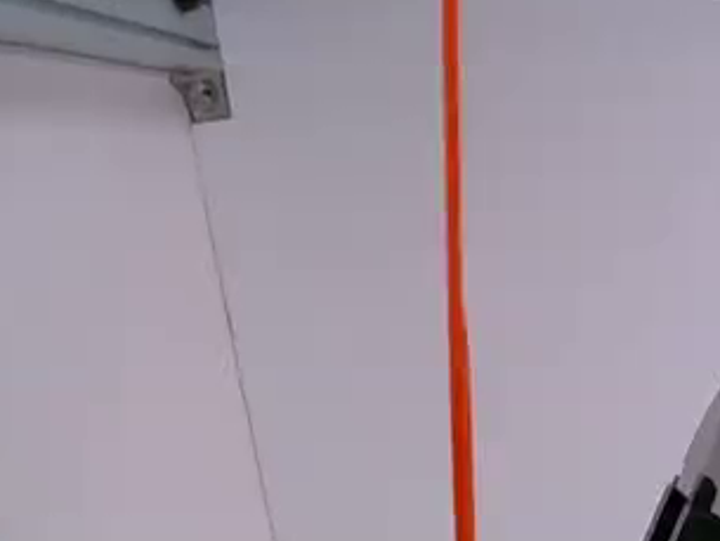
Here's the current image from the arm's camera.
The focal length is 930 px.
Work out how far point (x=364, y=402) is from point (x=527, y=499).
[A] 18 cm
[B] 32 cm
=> A
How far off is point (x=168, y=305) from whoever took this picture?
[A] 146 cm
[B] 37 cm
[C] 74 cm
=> C
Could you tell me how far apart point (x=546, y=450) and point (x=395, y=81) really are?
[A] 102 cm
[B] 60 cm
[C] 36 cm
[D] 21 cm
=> C
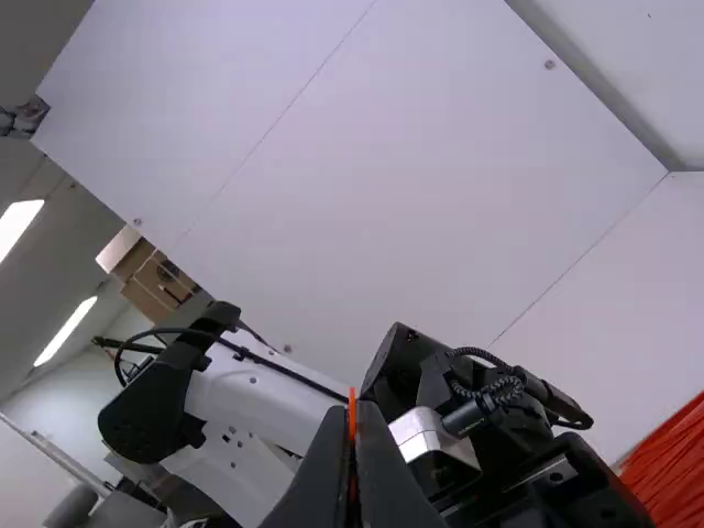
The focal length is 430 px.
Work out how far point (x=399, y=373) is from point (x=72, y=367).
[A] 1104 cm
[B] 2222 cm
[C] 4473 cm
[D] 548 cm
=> D
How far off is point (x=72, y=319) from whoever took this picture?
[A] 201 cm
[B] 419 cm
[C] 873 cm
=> B
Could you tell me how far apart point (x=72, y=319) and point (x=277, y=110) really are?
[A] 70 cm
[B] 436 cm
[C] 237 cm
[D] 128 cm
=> B
